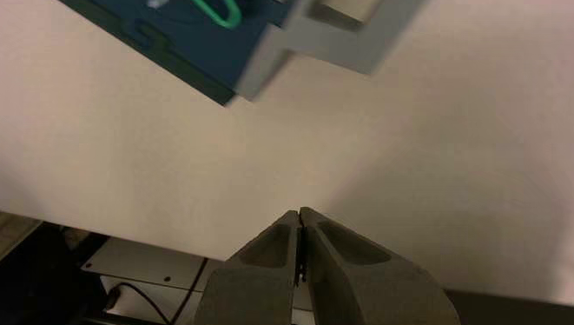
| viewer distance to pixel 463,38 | 0.213 m |
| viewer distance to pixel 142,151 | 0.320 m |
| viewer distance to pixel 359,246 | 0.101 m |
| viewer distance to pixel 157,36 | 0.165 m |
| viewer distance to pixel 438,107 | 0.237 m |
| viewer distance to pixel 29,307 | 0.439 m |
